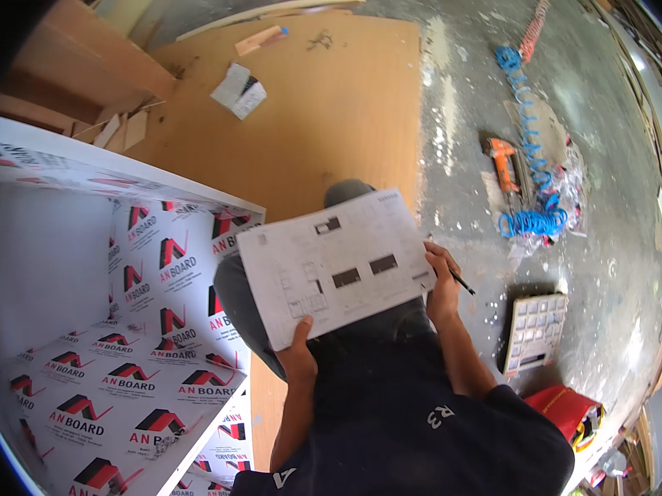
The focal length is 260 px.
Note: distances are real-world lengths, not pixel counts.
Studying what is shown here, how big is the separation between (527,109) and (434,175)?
581 millimetres

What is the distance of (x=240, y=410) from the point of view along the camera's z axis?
69.8 centimetres

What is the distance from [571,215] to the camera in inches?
25.09

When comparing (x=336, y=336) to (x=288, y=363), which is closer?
(x=288, y=363)

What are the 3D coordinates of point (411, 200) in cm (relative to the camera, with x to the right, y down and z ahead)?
(23.0, -14.1, 70.9)

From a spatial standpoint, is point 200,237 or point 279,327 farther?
point 200,237

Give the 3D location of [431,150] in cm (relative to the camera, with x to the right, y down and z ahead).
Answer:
(32.3, -32.7, 75.4)

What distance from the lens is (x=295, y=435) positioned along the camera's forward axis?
1.173ft

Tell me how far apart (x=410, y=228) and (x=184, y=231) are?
643 mm

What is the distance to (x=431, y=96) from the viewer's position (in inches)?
29.23

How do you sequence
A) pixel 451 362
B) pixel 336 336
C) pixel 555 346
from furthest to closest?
pixel 555 346
pixel 336 336
pixel 451 362

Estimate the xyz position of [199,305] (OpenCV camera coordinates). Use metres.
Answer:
(-0.405, 0.168, 0.695)

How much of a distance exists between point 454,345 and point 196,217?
730mm

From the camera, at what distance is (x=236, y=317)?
0.517m

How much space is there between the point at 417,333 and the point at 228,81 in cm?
85.9

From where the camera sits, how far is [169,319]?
700 mm

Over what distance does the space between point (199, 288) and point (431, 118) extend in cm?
92.6

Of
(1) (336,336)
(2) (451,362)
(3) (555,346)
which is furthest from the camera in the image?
(3) (555,346)

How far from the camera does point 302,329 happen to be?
39.9 centimetres

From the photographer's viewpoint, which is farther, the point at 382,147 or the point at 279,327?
the point at 382,147

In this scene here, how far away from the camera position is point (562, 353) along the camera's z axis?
688 mm

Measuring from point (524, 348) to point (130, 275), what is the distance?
1.435 metres

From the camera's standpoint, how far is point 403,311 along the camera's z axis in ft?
1.441
